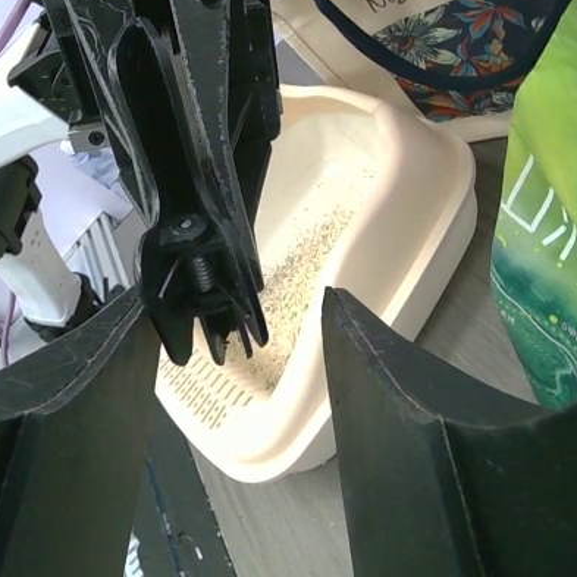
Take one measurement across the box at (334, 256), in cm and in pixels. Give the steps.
Physical size ≈ 32.3 cm
Opposite edges: (234, 480), (399, 113)
Apparent size = sqrt((399 - 234)^2 + (480 - 113)^2) = 402 px
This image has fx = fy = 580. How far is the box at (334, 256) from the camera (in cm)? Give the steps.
Distance = focal length * physical size / apparent size = 580 * 32.3 / 402 = 46.6 cm
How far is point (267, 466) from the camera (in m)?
0.45
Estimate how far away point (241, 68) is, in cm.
19.0
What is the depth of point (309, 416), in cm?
44.2
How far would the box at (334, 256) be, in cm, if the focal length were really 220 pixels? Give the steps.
Distance = focal length * physical size / apparent size = 220 * 32.3 / 402 = 17.7 cm
